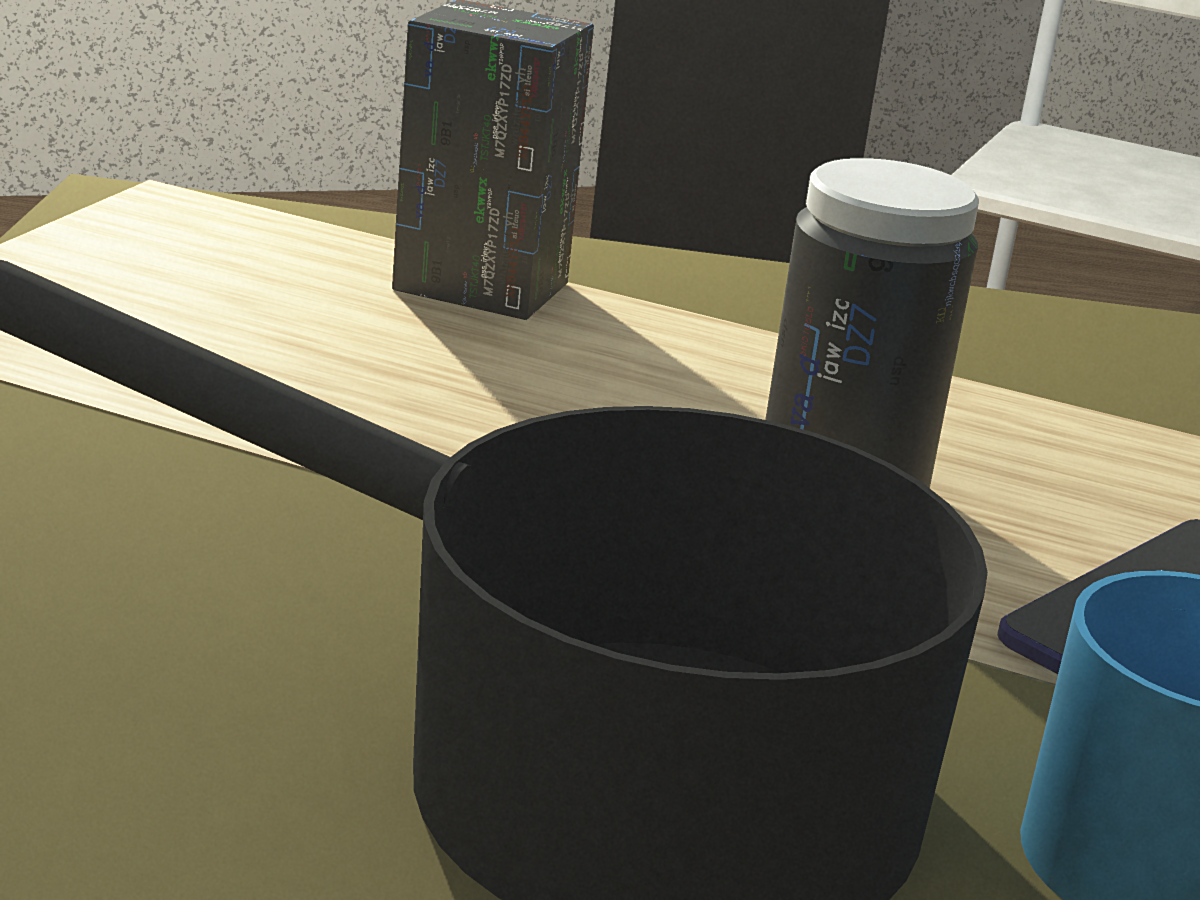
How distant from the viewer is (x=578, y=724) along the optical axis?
0.52m

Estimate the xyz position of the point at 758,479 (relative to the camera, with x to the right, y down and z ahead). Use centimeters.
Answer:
(5.4, 1.0, 66.1)

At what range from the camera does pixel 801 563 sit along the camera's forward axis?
26.18 inches

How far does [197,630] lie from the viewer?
2.218 ft

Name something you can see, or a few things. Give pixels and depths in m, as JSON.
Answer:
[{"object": "jar", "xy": [875, 308], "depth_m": 0.753}, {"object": "box", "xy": [490, 156], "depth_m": 0.936}]

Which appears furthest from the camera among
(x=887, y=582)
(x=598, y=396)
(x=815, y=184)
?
(x=598, y=396)

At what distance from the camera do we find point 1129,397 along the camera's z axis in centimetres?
95.8

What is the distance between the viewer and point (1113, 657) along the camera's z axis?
0.62 meters

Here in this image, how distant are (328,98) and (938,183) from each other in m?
2.98

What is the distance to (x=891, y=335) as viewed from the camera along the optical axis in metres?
0.76

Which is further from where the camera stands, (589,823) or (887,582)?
(887,582)

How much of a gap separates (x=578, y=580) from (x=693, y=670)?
170mm

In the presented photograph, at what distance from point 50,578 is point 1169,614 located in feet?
1.28

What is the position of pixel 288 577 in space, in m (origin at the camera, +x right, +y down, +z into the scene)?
(-0.116, 0.047, 0.715)

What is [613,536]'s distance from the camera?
0.67 metres

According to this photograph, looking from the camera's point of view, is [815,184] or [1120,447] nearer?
[815,184]

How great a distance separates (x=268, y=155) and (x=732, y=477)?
3100mm

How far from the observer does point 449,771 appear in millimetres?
566
